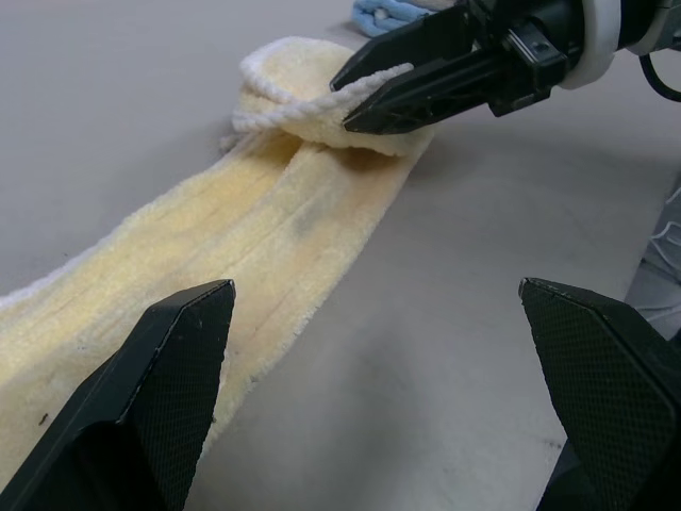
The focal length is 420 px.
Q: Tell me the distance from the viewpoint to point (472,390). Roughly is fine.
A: 16 centimetres.
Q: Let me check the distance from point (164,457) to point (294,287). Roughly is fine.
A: 11 centimetres.
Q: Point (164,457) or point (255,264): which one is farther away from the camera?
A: Point (255,264).
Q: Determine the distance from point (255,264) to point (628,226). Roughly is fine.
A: 21 centimetres.
